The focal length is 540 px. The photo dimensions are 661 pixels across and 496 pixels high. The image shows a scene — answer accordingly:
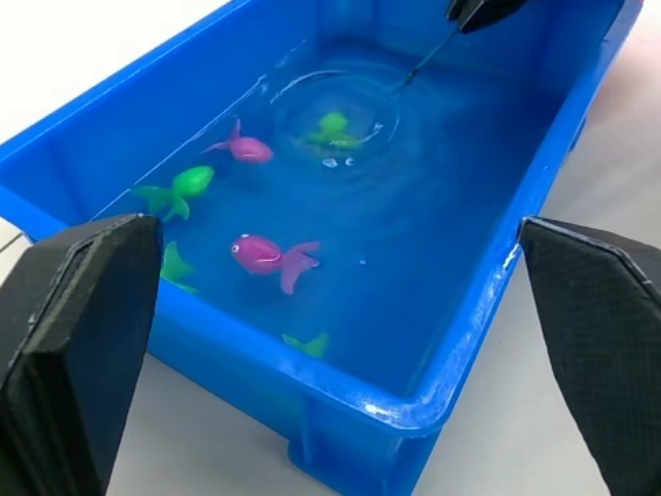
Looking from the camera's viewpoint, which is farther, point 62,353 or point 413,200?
point 413,200

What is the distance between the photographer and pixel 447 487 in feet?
0.620

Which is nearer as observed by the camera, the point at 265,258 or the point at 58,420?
the point at 58,420

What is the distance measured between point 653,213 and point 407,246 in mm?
139

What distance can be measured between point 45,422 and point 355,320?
6.60 inches

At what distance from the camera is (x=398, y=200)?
27.0 centimetres

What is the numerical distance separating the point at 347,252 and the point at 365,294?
0.025 m

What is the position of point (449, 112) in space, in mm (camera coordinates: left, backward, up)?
(-70, -319, 79)

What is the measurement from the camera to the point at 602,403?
75 millimetres

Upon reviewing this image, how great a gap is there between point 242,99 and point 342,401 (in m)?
0.222

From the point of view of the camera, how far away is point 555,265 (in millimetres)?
89

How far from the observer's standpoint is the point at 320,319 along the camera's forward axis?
0.726ft

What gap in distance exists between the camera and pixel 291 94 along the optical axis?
0.332m

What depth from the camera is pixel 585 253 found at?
80mm

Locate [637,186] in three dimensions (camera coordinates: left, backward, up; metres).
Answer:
(-0.168, -0.299, 0.034)

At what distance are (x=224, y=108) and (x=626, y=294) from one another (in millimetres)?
266

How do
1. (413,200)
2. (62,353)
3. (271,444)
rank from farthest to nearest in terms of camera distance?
(413,200), (271,444), (62,353)

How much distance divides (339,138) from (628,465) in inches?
9.91

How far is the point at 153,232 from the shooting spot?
0.093 meters

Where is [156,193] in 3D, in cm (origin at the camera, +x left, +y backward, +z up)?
(8.5, -26.0, 2.7)

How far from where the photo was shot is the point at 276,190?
27.3 cm

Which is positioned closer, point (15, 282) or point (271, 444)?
point (15, 282)

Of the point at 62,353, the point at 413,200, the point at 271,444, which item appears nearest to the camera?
the point at 62,353
